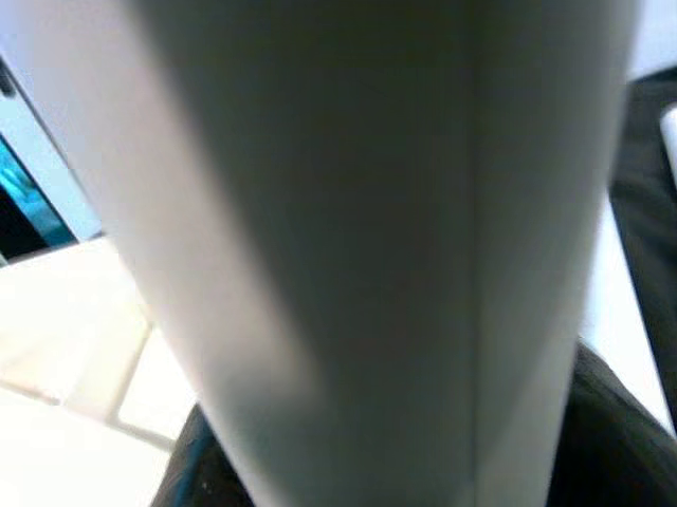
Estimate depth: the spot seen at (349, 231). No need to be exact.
Approx. 4 cm
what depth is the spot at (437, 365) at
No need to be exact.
Approx. 5 cm
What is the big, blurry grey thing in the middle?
A smooth, tapering grey object, too close to identify
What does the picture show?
A blurry close-up of a smooth grey object that narrows towards the bottom, with bright and dark areas around it.
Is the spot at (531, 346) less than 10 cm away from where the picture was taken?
Yes
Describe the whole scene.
A large, out-of-focus grey object fills most of the view, with light falling on its left side. To the left are a very bright, pale surface with lines across it and a small patch of blue-green and black. Dark and white areas show along the right side, and dark shapes sit at the bottom.
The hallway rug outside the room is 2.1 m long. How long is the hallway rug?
The hallway rug is 2.1 m long.
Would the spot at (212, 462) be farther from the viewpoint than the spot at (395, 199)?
Yes
